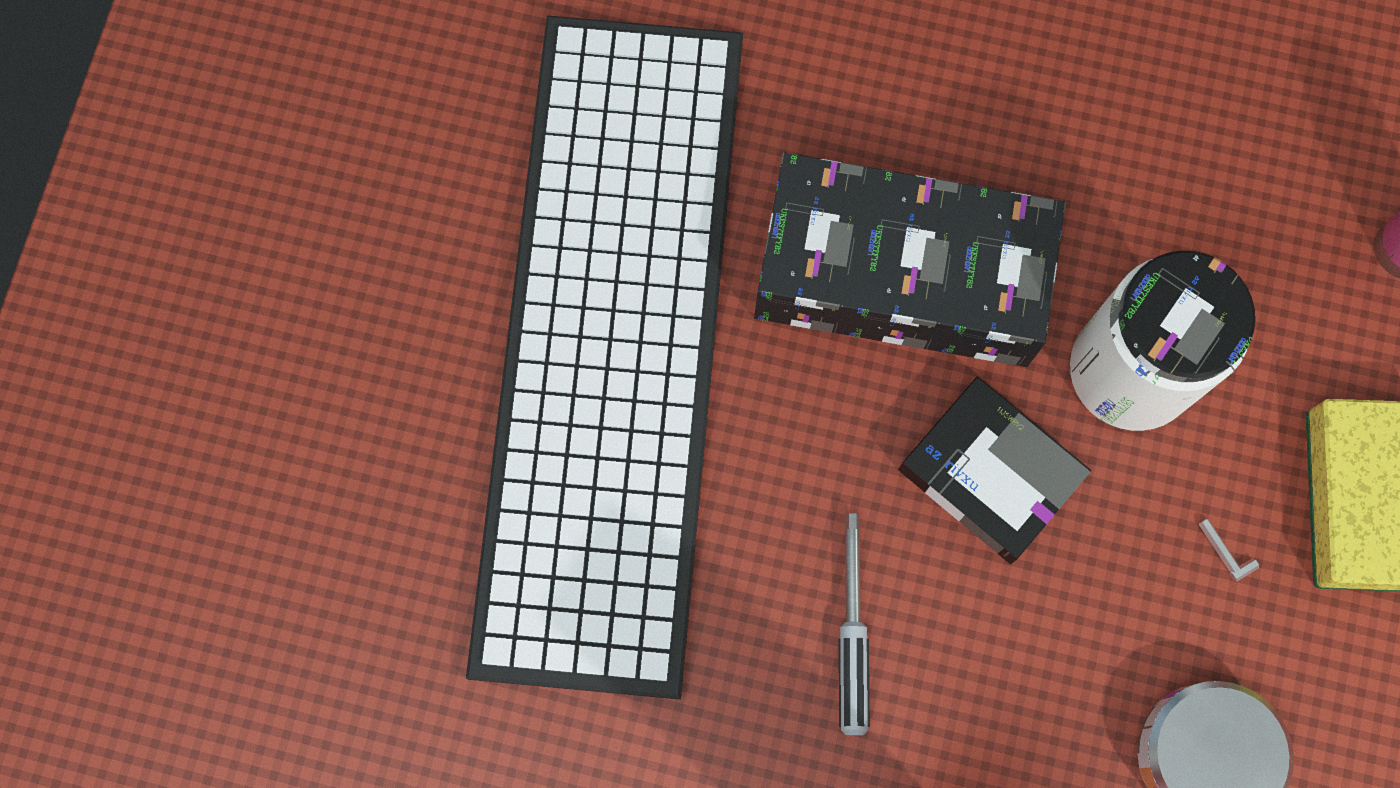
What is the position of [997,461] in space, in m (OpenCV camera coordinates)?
(0.182, 0.041, 1.063)

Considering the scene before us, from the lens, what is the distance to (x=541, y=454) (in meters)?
1.07

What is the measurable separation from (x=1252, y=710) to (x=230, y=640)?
614 mm

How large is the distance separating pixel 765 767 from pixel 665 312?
0.940 ft

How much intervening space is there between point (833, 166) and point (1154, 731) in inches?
15.28

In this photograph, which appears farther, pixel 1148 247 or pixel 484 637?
pixel 1148 247

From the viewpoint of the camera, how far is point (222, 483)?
108.4 cm

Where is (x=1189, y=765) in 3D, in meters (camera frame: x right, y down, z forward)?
(0.285, 0.216, 1.013)

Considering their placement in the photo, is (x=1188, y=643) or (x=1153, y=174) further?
(x=1153, y=174)

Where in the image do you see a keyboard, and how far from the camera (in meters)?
(608, 361), 1.089 meters

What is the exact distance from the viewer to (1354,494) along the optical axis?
105.0 centimetres

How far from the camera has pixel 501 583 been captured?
105.3 centimetres

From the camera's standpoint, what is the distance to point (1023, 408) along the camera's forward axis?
3.599ft

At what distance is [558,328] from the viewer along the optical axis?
109.0cm

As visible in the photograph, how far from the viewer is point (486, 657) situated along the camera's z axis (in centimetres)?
104.3

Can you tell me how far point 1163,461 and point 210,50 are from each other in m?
0.67

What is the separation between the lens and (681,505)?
41.92 inches

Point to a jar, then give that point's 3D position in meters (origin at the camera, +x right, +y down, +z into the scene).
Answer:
[1162, 340], at (0.258, -0.030, 0.969)
